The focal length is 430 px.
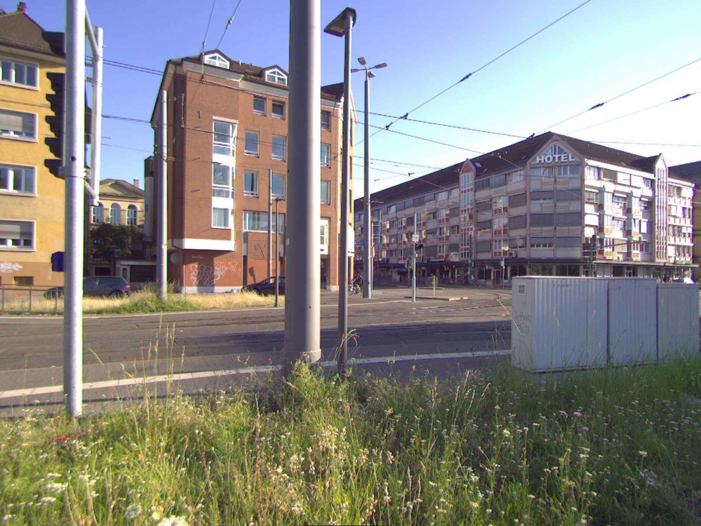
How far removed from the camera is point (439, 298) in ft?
75.6

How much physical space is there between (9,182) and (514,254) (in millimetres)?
54465

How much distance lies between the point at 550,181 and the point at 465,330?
178 feet

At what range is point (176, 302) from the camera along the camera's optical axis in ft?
55.7

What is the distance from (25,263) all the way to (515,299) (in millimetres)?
31378

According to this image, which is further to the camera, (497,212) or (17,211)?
(497,212)

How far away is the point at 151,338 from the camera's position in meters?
8.84

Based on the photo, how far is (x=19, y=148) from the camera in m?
27.1

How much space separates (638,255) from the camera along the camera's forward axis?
211 ft

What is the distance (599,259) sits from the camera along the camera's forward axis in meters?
57.8

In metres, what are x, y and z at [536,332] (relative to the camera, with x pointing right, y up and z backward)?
(2.17, -0.78, -5.07)

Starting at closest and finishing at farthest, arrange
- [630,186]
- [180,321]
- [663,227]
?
[180,321] < [630,186] < [663,227]

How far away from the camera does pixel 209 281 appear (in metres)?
34.2

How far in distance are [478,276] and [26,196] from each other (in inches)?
2255

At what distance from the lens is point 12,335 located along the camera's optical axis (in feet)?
29.7

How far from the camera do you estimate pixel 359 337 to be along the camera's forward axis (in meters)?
9.11

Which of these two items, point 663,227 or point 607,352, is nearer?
point 607,352

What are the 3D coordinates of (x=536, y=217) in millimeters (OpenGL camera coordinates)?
(24990, 5818, -58020)

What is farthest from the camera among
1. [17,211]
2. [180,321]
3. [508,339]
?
[17,211]

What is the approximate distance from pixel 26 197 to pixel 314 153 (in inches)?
1199

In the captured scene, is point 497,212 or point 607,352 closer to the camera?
point 607,352

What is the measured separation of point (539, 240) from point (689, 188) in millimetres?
38009

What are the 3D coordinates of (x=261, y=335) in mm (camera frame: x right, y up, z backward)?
(-1932, -1516, -9371)
